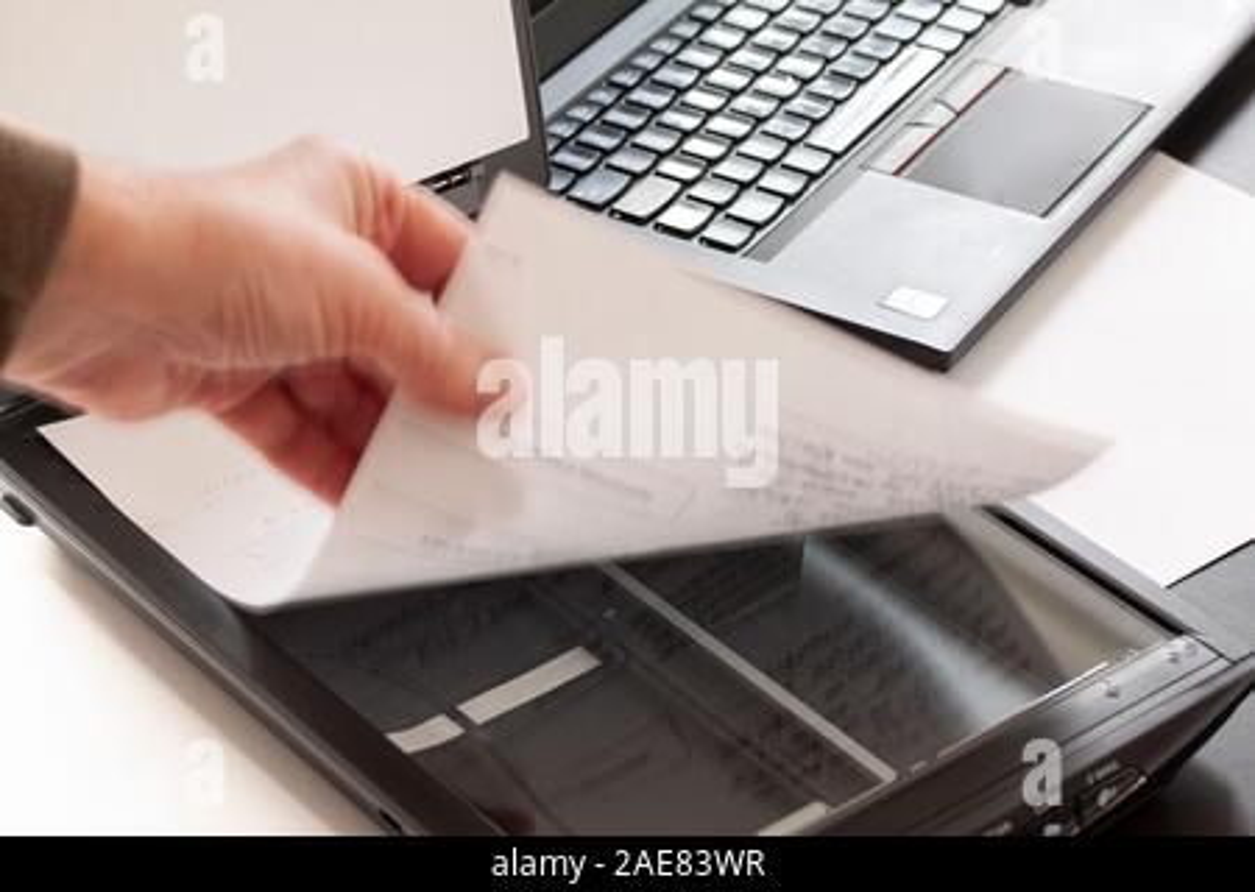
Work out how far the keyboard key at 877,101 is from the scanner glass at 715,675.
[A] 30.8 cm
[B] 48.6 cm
[A] 30.8 cm
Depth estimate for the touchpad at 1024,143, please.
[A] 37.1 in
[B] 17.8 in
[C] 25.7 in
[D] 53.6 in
[A] 37.1 in
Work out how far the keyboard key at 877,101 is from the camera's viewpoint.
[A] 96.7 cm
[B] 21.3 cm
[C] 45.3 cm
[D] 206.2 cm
[A] 96.7 cm
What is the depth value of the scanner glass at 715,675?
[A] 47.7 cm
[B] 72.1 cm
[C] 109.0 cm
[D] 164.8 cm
[B] 72.1 cm
